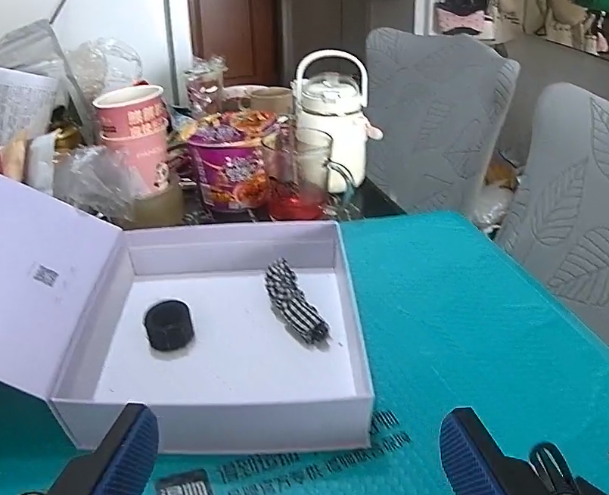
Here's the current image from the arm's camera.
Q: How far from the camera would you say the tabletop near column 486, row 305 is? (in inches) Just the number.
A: 17.0
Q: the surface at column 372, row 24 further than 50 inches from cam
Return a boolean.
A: True
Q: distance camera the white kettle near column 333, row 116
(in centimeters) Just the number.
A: 59.7
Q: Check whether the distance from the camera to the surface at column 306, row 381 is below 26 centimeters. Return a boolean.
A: False
